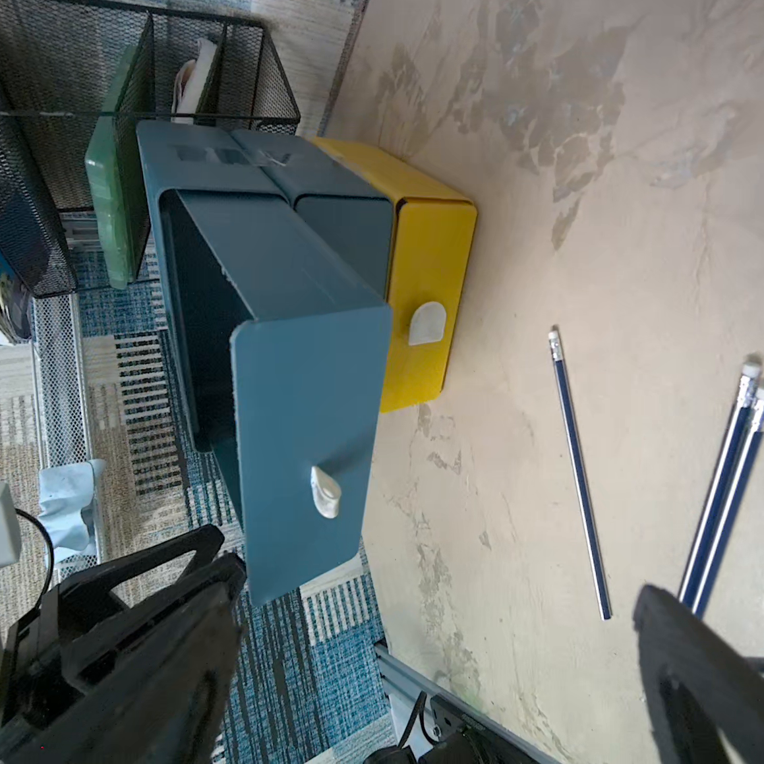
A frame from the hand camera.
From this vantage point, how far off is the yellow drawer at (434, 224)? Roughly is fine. 34 cm
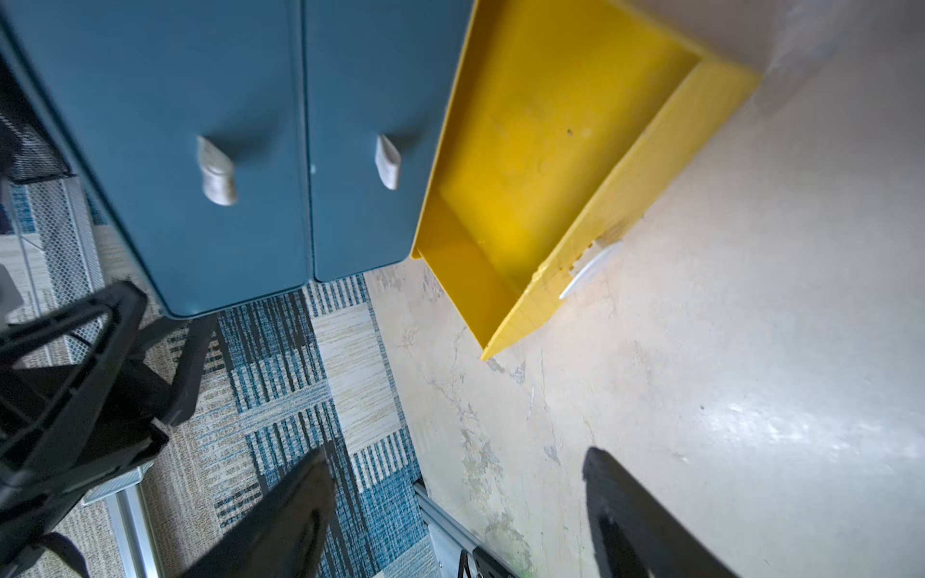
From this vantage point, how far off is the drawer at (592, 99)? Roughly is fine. 19 cm
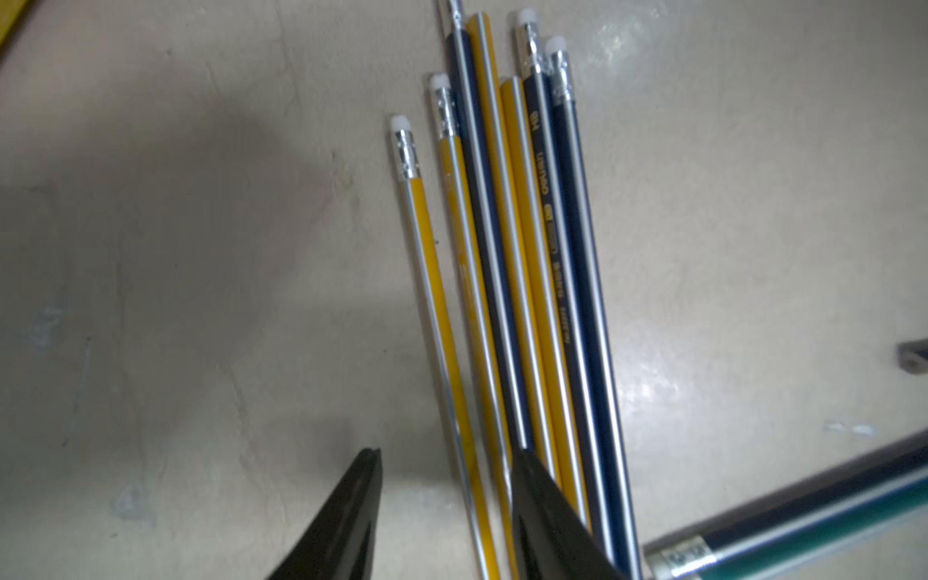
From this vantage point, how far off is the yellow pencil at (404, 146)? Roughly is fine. 10 cm
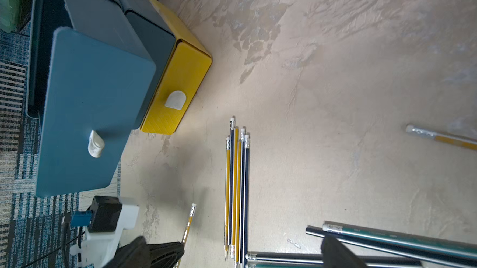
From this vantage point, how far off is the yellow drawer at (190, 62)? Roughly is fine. 32 cm
